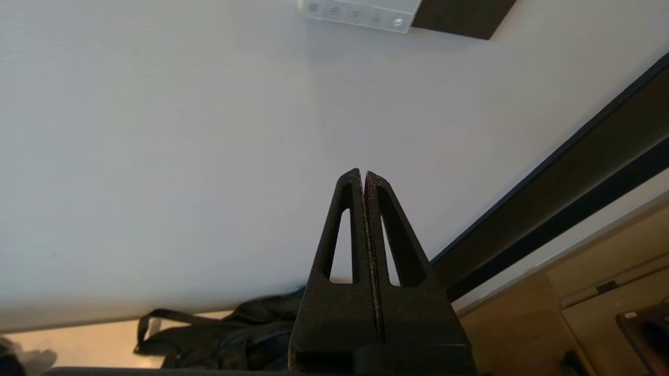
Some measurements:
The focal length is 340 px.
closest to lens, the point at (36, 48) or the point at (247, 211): the point at (36, 48)
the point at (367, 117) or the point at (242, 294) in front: the point at (367, 117)
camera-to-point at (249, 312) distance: 72.4 centimeters
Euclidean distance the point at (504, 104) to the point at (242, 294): 54.8 centimeters
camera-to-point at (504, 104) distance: 36.8 centimeters
